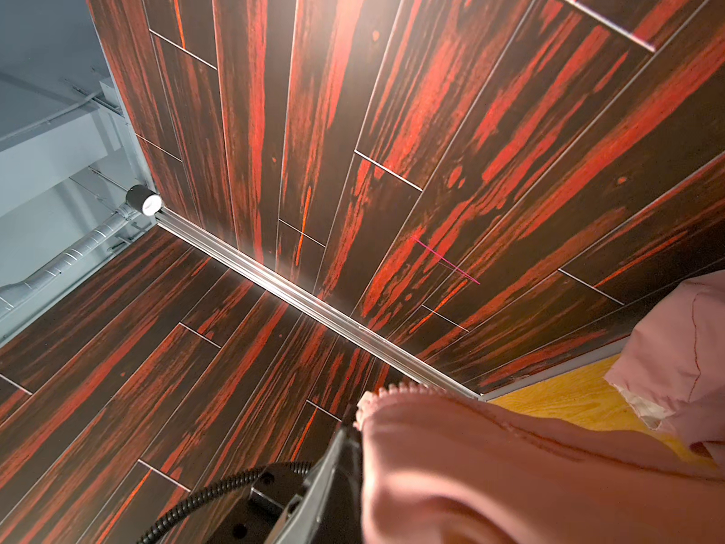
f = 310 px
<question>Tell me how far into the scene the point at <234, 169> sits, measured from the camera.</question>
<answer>~57.1 cm</answer>
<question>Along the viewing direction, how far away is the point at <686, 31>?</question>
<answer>~24.6 cm</answer>
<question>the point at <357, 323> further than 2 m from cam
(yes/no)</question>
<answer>No</answer>
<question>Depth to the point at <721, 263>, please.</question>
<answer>~35.6 cm</answer>
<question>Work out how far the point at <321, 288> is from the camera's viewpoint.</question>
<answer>~75.2 cm</answer>
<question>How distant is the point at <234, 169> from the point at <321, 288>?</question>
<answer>~31.7 cm</answer>
